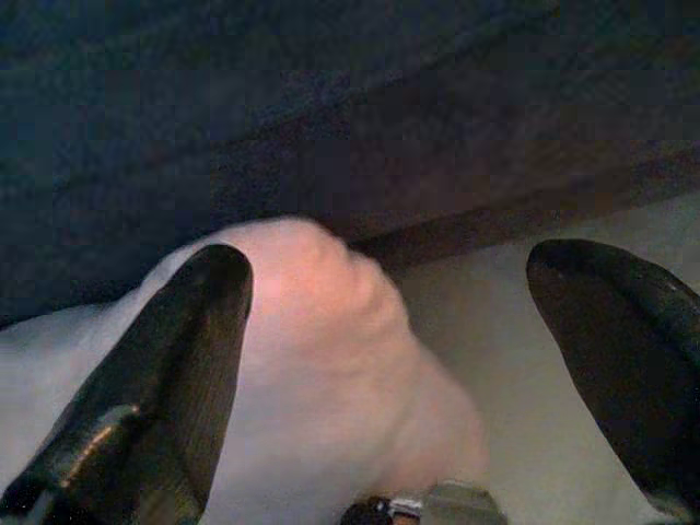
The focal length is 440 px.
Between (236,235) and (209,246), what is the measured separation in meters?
0.09

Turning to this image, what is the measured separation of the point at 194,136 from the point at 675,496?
163mm

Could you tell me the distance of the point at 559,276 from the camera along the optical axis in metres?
0.09

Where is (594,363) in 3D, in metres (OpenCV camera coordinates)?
(0.047, 0.020, 0.084)

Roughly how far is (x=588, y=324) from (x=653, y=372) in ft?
0.06

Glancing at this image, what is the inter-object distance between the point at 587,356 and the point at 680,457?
0.03 meters

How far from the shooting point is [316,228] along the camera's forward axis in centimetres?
19.1

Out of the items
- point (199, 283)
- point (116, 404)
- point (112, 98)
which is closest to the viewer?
point (116, 404)

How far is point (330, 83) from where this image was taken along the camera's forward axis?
0.15 m

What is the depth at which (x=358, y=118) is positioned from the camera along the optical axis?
0.17 metres

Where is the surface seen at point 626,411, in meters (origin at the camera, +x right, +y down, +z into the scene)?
(0.046, 0.025, 0.073)

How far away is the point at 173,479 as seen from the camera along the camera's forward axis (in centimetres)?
6.2

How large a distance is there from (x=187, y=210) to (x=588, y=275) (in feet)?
0.54

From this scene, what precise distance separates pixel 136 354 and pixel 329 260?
124mm

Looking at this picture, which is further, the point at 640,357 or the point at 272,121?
the point at 272,121

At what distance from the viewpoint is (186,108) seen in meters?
0.15

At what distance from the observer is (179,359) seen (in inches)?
2.47

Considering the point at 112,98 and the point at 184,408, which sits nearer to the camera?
the point at 184,408

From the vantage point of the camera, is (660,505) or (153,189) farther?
(153,189)

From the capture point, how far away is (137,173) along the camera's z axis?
0.566 feet

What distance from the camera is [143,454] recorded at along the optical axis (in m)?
0.06

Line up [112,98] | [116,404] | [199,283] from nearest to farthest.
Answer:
[116,404] < [199,283] < [112,98]

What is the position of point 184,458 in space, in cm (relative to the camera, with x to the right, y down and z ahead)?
(-2.4, 2.9, 6.4)
